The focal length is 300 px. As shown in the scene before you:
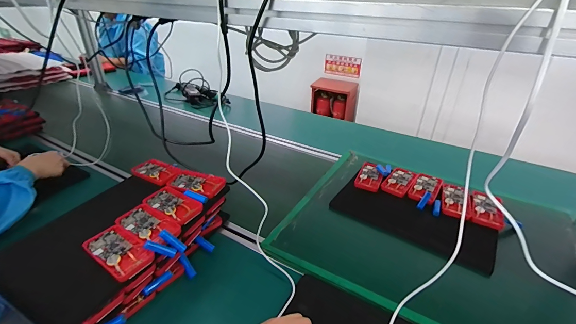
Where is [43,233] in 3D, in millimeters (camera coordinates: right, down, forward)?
(-513, 149, 618)

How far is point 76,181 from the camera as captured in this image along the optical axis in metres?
0.84

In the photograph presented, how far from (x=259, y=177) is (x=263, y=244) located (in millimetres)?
417

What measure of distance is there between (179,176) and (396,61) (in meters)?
1.77

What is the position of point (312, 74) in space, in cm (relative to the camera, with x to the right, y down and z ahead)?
(21.6, -77.7, 261.1)

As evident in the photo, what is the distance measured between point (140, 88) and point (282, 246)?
1.30 m

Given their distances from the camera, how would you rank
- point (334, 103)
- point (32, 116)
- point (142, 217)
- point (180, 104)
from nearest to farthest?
point (142, 217)
point (32, 116)
point (180, 104)
point (334, 103)

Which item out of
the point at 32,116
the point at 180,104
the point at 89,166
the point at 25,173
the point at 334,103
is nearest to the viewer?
the point at 25,173

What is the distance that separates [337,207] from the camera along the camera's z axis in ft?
2.41

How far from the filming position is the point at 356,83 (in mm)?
2323

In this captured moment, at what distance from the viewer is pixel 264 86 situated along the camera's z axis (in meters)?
2.63

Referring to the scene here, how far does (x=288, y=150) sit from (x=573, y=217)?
2.573ft

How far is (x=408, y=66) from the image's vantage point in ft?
6.37

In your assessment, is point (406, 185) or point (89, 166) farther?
point (89, 166)

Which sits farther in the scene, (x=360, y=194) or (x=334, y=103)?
(x=334, y=103)

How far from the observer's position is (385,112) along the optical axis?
213.7 cm

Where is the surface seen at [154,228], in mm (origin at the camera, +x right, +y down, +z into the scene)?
(-241, 120, 534)

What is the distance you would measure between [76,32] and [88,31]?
5.5cm

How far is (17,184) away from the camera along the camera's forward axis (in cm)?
67.4

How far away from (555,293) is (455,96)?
1.53 metres

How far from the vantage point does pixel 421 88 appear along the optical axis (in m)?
1.94

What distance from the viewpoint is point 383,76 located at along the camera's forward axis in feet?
6.82
